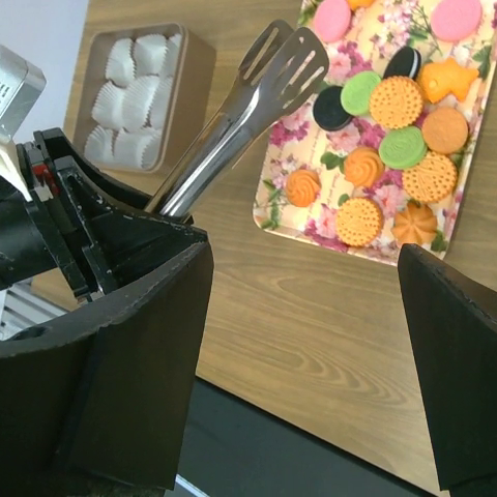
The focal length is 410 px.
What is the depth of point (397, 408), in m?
0.368
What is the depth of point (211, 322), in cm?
49.0
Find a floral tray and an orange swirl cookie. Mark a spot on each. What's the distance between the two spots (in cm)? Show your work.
Floral tray: pixel (391, 25), depth ≈ 41.4 cm
Orange swirl cookie: pixel (363, 165), depth ≈ 39.4 cm
Difference across the image ≈ 15.3 cm
Depth difference = 41.4 − 39.4 = 2.0 cm
Total distance = √(difference across the image² + depth difference²) = √(15.3² + 2.0²) = 15.4 cm
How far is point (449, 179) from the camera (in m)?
0.358
